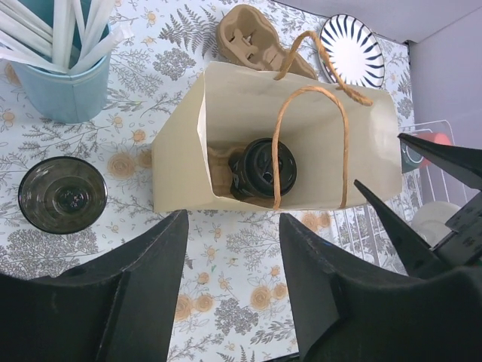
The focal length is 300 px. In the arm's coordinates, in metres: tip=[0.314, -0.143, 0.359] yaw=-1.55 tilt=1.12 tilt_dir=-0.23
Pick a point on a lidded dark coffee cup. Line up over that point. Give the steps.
Lidded dark coffee cup: at (261, 169)
Where the gripper would land: (131, 230)
Offset right in the image ≈ 0.152 m
Offset up in the image ≈ 0.087 m
Image right, in the arm's axes = (cos(yaw), sin(yaw)) = (cos(-1.55), sin(-1.55)) = (0.021, -1.000)
Image up, in the arm's axes = (-sin(yaw), cos(yaw)) = (1.000, 0.021)
Move = offset right × image right + offset up × image up = 0.152 × (0.021, -1.000) + 0.087 × (1.000, 0.021) = (0.090, -0.150) m
Target = tip + move = (0.314, -0.143) + (0.090, -0.150) = (0.404, -0.293) m
Distance to move = √(0.090² + (-0.150)²) = 0.175 m
Lined up before the move (within 0.02 m)? 0.175 ≥ 0.02, so no
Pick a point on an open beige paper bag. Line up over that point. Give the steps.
Open beige paper bag: at (301, 143)
Where the gripper would land: (131, 230)
Offset right in the image ≈ 0.211 m
Offset up in the image ≈ 0.129 m
Image right, in the arm's axes = (cos(yaw), sin(yaw)) = (cos(-1.55), sin(-1.55)) = (0.021, -1.000)
Image up, in the arm's axes = (-sin(yaw), cos(yaw)) = (1.000, 0.021)
Move = offset right × image right + offset up × image up = 0.211 × (0.021, -1.000) + 0.129 × (1.000, 0.021) = (0.133, -0.208) m
Target = tip + move = (0.314, -0.143) + (0.133, -0.208) = (0.447, -0.351) m
Distance to move = √(0.133² + (-0.208)²) = 0.247 m
Lined up before the move (within 0.02 m)? 0.247 ≥ 0.02, so no
